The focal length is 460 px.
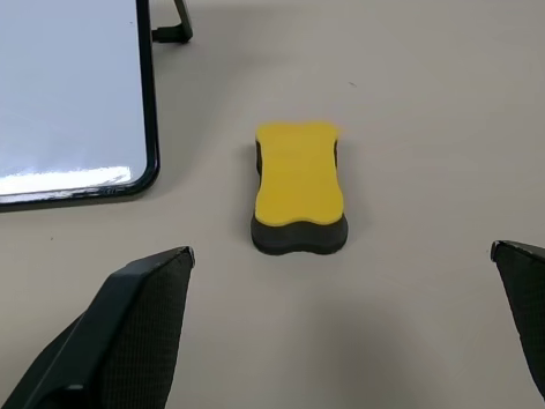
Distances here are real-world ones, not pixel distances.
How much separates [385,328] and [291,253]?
4.6 cm

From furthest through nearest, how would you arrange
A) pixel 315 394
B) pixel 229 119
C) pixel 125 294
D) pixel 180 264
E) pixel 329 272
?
pixel 229 119
pixel 329 272
pixel 315 394
pixel 180 264
pixel 125 294

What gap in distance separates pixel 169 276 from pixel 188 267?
0.043ft

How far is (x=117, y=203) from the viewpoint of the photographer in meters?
0.199

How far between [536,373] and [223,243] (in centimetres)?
12.2

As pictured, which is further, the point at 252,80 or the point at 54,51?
the point at 252,80

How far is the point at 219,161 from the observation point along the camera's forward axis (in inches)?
8.53

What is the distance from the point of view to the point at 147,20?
0.207 meters

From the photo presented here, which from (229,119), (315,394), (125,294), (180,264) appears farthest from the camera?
(229,119)

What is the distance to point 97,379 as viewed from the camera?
6.0cm

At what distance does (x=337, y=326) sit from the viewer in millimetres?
151

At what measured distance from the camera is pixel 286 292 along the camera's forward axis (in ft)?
0.532

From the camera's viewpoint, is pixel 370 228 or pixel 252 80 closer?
pixel 370 228

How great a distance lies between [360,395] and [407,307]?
0.119ft

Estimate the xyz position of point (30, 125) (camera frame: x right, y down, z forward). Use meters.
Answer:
(-0.101, -0.033, 0.196)

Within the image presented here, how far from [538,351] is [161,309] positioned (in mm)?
71

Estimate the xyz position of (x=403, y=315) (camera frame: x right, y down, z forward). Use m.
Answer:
(0.045, 0.038, 0.152)

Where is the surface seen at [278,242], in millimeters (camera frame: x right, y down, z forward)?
(3, 14, 172)

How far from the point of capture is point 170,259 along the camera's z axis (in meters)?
0.090

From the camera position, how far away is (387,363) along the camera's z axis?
0.457 ft

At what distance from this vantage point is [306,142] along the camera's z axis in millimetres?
198

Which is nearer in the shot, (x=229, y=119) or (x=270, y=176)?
(x=270, y=176)

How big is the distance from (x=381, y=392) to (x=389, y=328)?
23 mm
